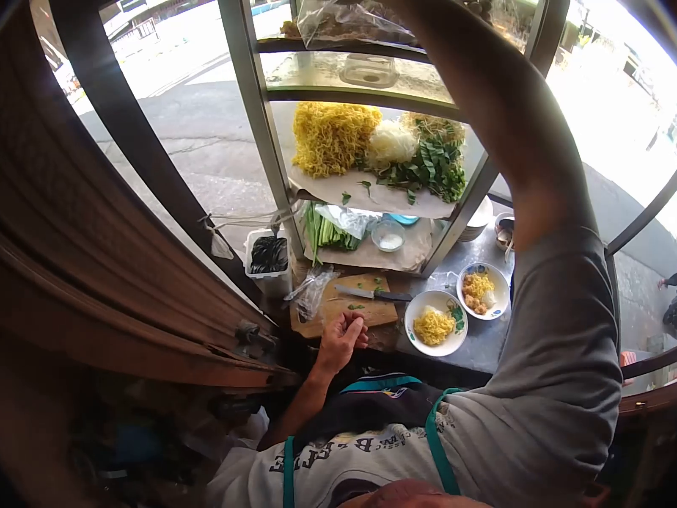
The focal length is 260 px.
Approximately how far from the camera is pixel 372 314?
2.226 ft

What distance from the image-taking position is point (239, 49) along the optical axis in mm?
233

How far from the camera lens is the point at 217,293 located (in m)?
0.40

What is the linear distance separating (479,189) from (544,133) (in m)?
0.28

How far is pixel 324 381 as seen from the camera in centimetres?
44.4

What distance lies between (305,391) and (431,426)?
11.61 inches

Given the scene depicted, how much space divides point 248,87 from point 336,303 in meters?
0.55

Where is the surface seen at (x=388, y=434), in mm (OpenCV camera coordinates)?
(57, 204, 239)

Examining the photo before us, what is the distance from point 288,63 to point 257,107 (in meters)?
0.13

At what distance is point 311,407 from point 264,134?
489 millimetres

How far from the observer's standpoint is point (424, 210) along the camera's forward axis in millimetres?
493

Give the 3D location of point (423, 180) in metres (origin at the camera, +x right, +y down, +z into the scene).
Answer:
(0.176, -0.150, 0.502)

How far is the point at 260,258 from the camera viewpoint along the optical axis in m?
0.59

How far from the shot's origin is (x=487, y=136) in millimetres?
177

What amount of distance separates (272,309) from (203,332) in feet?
1.14

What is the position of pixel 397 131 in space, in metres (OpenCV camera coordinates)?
(0.127, -0.258, 0.499)

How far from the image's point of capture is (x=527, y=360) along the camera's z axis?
0.485ft

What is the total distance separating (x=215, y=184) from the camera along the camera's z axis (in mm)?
2787
